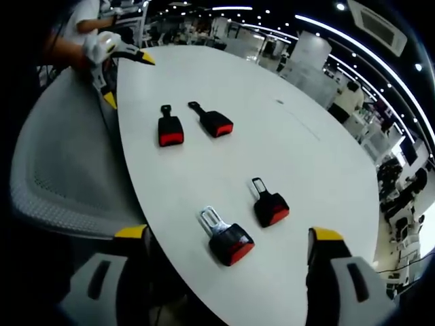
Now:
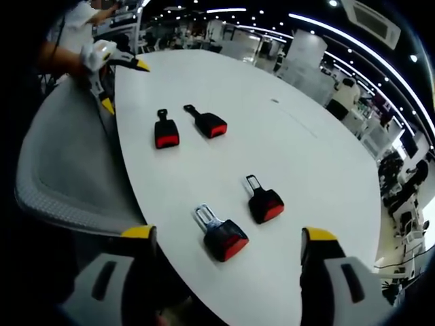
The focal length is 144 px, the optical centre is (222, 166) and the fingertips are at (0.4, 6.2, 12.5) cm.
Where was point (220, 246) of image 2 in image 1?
[226, 250]
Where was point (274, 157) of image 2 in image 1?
[279, 159]
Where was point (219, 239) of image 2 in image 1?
[225, 243]
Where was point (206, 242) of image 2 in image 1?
[212, 246]
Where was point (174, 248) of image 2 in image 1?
[178, 252]
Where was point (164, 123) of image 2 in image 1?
[168, 120]
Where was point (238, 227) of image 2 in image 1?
[244, 231]
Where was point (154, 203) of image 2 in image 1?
[157, 204]
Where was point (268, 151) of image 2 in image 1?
[273, 153]
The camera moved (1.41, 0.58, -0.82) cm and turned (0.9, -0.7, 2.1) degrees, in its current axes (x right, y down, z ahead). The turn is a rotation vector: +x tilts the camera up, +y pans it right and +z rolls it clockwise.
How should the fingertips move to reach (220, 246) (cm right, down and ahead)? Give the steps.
In image 1: (226, 250)
Lens distortion: too large to triangulate
Depth ≈ 16.4 cm
Right of the camera ≈ -0.2 cm
Down from the camera ≈ 10.2 cm
From the fingertips = (right, down, depth) - fingertips = (-0.2, 10.2, 16.4) - (0.4, 6.2, 12.5) = (-0.6, 4.0, 3.9) cm
Between the fingers? no
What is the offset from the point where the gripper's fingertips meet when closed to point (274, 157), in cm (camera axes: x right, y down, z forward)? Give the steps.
In image 1: (279, 159)
Lens distortion: small
Corrected for the turn = (279, 159) rotated by (-0.9, 0.7, -2.1) degrees = (281, 159)
Shift in x = 281 - 274 = 7 px, too small to triangulate
Depth ≈ 32.8 cm
Right of the camera ≈ 12.6 cm
Down from the camera ≈ -2.0 cm
From the fingertips = (right, down, depth) - fingertips = (12.6, -2.0, 32.8) - (0.4, 6.2, 12.5) = (12.2, -8.2, 20.3) cm
Between the fingers? no
